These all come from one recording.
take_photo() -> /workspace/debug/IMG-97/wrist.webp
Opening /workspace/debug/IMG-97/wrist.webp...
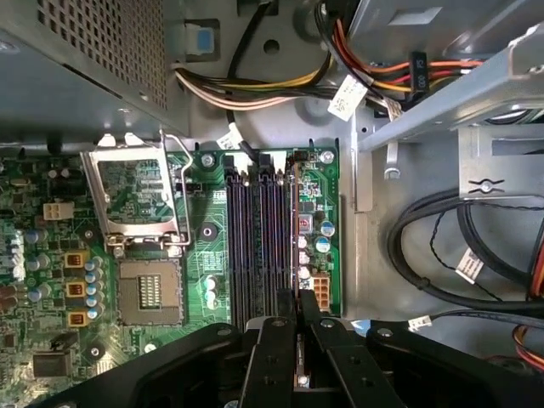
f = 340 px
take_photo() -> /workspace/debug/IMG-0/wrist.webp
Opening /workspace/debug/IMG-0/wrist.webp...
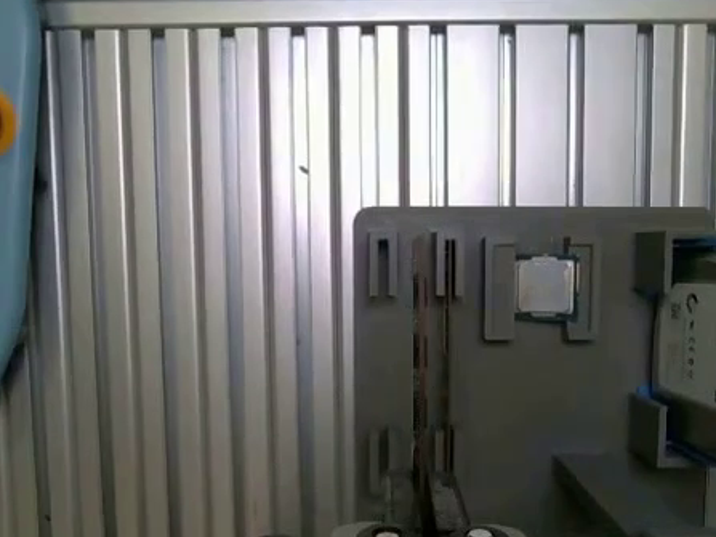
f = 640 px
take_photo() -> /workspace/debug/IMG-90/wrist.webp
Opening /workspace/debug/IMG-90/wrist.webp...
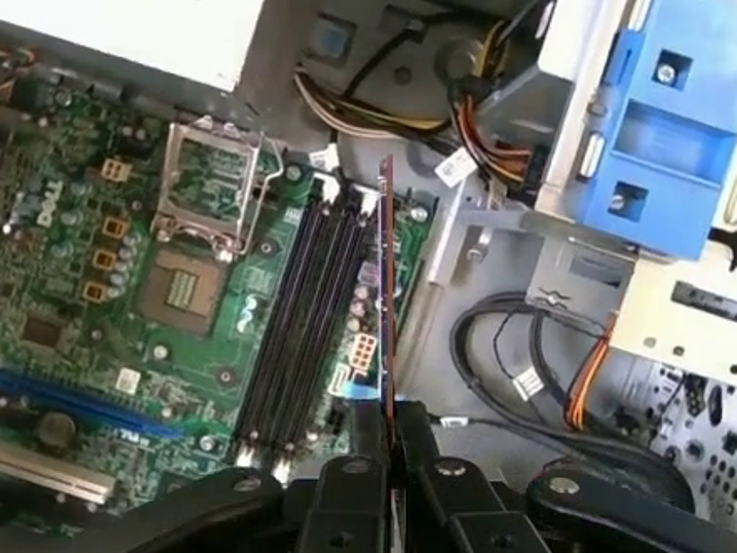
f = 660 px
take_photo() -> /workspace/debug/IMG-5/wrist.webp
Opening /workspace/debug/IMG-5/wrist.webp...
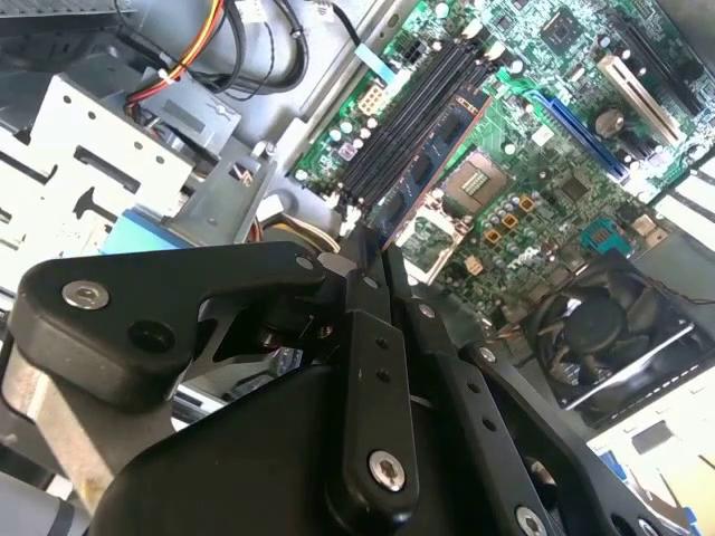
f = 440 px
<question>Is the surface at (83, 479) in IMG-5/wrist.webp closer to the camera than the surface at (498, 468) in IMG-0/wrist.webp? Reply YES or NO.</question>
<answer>YES</answer>
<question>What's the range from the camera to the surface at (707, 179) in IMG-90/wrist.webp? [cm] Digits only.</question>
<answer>21</answer>
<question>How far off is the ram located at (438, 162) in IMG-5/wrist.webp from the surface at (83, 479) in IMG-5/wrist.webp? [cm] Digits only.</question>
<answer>12</answer>
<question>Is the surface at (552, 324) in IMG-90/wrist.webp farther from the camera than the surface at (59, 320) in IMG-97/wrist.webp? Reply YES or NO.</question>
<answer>YES</answer>
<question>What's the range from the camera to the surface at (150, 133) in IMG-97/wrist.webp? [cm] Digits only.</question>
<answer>18</answer>
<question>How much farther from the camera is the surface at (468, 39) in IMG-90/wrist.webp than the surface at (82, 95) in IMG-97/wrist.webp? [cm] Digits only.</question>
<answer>25</answer>
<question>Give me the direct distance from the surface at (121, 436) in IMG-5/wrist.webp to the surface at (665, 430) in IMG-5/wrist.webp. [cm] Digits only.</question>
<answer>39</answer>
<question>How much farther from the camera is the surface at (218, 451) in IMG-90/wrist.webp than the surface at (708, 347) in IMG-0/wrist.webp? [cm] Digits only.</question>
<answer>8</answer>
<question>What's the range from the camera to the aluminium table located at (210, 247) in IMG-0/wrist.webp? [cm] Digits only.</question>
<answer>37</answer>
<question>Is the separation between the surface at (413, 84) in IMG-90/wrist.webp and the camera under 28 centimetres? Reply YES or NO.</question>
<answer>NO</answer>
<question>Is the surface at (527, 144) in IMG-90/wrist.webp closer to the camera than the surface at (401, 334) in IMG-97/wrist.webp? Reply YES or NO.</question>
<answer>NO</answer>
